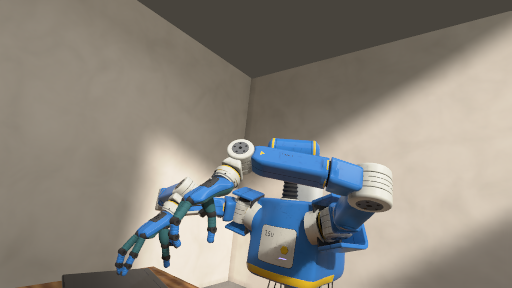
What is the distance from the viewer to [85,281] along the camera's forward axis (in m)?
0.94

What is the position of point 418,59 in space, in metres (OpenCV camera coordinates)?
(1.689, -0.878, 2.628)

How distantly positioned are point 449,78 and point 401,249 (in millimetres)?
1686

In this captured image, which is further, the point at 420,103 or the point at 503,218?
the point at 420,103

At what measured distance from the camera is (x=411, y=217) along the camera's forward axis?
235.6cm

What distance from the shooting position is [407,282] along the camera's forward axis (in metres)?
2.27

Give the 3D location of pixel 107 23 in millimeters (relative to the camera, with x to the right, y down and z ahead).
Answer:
(-1395, -1132, 2375)

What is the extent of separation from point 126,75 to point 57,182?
1.13 meters

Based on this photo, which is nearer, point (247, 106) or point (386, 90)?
point (386, 90)

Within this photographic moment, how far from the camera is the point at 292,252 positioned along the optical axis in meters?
0.92

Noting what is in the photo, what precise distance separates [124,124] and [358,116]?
248.3 centimetres

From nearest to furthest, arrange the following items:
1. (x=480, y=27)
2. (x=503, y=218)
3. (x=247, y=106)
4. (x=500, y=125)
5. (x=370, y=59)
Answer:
(x=503, y=218)
(x=500, y=125)
(x=480, y=27)
(x=370, y=59)
(x=247, y=106)

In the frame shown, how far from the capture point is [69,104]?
6.920ft

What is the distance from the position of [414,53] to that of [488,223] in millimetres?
1726

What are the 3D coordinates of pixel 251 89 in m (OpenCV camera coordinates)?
(-0.072, -0.869, 4.029)

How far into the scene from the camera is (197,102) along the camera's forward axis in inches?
125.04

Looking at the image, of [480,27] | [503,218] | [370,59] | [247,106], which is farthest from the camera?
[247,106]

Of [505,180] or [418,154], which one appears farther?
[418,154]

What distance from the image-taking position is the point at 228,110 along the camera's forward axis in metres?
3.61

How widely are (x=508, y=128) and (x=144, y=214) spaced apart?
11.039 ft

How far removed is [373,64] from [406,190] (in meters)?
1.45

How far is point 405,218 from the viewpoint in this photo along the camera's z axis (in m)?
2.38

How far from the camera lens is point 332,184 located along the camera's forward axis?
0.57 meters
